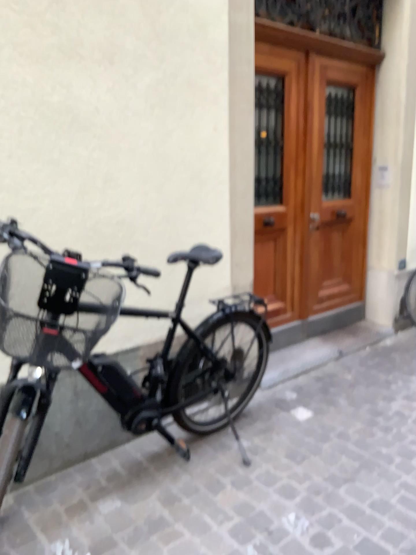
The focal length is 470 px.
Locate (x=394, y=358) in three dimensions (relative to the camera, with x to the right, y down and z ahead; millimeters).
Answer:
(1357, 599, 3430)

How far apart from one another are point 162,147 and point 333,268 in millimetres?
2124

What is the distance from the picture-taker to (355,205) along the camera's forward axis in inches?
155

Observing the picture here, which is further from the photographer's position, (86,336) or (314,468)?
(314,468)

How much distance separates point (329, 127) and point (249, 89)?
1.20 metres

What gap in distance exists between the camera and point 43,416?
1683 mm

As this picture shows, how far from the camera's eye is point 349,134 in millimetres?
3754

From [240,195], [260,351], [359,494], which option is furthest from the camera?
[240,195]

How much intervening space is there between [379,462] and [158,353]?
46.4 inches

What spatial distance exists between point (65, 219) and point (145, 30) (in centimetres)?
95

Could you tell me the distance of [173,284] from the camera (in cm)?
245

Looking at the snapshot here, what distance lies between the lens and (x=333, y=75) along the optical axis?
11.5 feet

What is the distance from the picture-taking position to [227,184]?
2635mm

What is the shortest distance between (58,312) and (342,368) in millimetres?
2372

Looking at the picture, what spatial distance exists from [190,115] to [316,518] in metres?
1.94

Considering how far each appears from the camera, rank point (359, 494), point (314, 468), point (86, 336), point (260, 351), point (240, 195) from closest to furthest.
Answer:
point (86, 336), point (359, 494), point (314, 468), point (260, 351), point (240, 195)

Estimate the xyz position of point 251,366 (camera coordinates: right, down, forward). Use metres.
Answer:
(0.25, 0.53, 2.77)

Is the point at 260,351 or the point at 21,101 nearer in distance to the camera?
the point at 21,101

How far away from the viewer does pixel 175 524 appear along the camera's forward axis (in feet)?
6.12

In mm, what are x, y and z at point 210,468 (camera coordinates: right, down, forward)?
(6, 904, 2203)

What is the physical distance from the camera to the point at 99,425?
2326mm

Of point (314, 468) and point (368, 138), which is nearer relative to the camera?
point (314, 468)

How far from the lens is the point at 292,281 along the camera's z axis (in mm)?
3572
